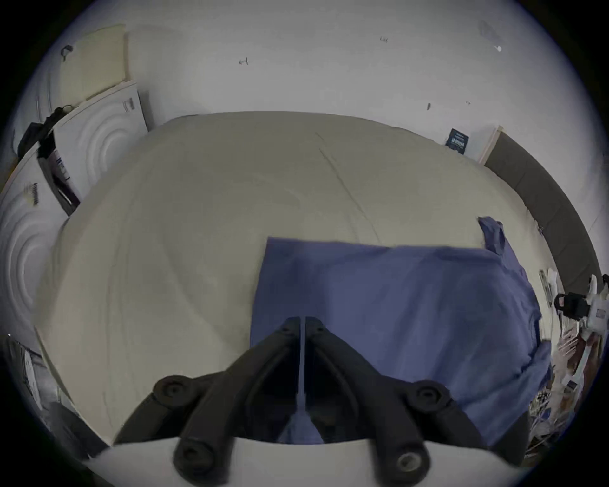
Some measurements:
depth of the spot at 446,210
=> Around 12.2 inches.
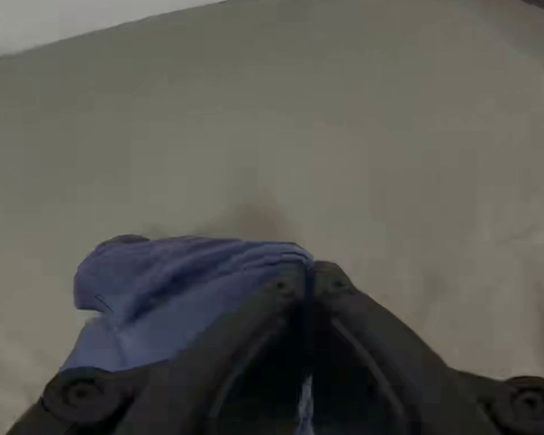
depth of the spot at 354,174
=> Around 15.5 inches.
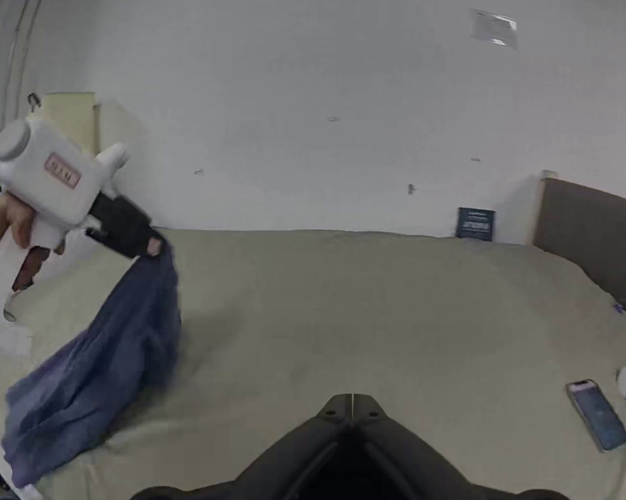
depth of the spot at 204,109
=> Around 45.6 inches.
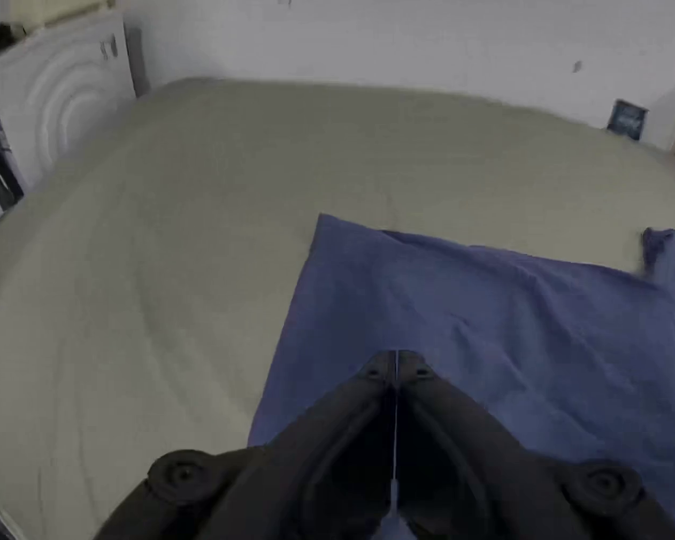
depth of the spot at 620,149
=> Around 22.1 inches.
